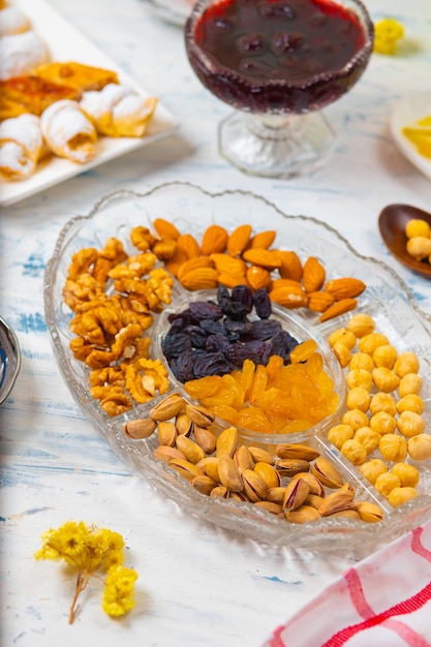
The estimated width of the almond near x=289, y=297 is 1.2 cm.
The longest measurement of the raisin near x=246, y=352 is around 2.0 cm.
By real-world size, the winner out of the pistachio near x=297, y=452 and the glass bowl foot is the glass bowl foot.
